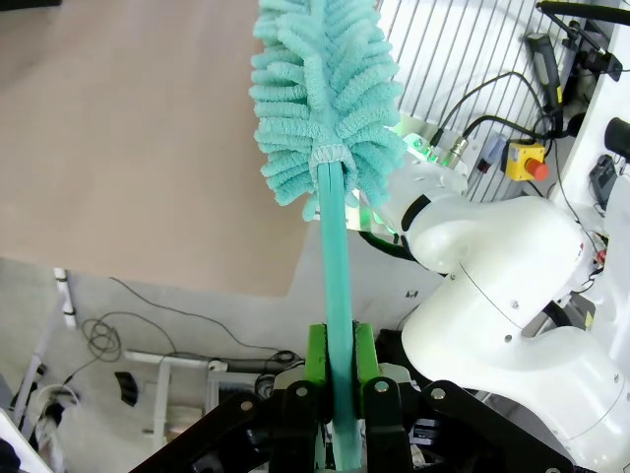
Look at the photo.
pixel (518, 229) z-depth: 324 millimetres.
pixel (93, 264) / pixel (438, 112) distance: 642 millimetres.
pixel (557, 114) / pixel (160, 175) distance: 760 millimetres.
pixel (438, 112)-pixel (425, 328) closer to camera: Pixel (425, 328).
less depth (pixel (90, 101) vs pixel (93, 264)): Pixel (90, 101).
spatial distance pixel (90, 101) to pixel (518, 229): 516 millimetres.
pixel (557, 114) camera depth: 608 millimetres.
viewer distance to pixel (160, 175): 433 millimetres.
